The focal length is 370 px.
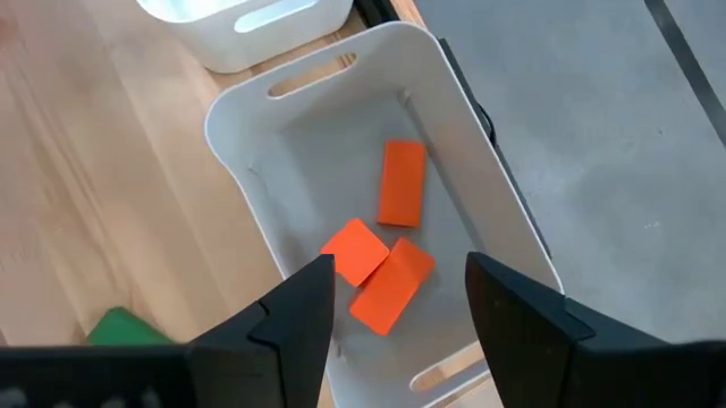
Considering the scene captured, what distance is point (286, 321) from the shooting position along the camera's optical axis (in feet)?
0.218

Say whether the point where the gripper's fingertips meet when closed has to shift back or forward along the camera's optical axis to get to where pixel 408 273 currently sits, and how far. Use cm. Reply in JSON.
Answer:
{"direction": "forward", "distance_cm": 13.3}

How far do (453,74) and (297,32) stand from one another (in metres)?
0.119

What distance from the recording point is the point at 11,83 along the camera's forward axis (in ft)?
0.841

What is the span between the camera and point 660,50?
1.290 m

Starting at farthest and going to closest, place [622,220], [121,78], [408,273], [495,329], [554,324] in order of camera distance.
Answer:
1. [622,220]
2. [121,78]
3. [408,273]
4. [495,329]
5. [554,324]

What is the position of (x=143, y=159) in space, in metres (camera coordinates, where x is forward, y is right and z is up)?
(0.263, -0.162, 0.033)

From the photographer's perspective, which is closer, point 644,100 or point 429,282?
point 429,282

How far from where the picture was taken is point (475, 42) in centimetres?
120.6

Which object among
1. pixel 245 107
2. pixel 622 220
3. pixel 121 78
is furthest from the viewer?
pixel 622 220

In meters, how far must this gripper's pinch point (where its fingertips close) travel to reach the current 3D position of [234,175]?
0.137

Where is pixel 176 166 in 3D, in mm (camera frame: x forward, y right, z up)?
(265, -139, 29)

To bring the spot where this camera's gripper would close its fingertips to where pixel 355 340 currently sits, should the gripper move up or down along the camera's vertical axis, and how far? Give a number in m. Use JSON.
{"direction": "down", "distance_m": 0.081}

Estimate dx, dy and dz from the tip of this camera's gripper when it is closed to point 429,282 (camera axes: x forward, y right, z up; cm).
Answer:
(16.6, 3.5, -3.9)

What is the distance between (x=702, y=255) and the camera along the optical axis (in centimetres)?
123.5

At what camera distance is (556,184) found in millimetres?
1195

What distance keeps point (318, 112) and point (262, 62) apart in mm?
63

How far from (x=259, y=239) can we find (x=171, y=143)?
95 mm

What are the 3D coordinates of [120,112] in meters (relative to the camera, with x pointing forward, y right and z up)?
(0.264, -0.179, 0.067)

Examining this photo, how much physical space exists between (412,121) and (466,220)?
8.5cm

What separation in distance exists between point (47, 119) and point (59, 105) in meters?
0.013

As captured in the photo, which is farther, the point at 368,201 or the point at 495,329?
the point at 368,201

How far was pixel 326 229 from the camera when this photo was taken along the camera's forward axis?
0.272 m

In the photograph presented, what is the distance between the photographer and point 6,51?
0.846 feet

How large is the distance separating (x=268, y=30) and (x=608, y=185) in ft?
4.296

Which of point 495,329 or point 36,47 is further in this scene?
point 36,47

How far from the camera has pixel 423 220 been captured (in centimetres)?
27.7
